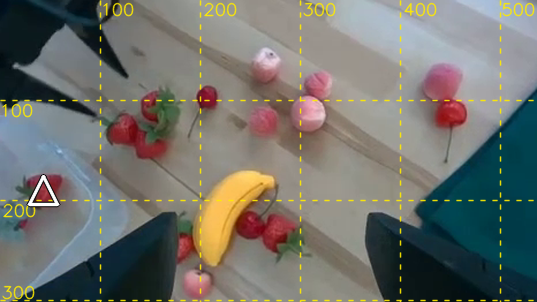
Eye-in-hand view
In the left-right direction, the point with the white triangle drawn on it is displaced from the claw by 0.22 meters to the left.
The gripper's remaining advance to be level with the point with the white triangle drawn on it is 0.25 meters.
